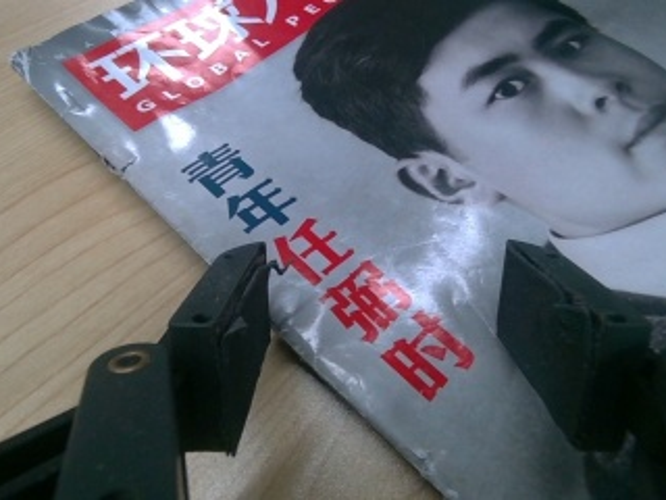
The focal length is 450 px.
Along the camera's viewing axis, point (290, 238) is 11.8 centimetres out.
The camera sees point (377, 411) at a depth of 9.6 centimetres.
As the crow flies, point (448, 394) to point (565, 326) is 3.4 centimetres.
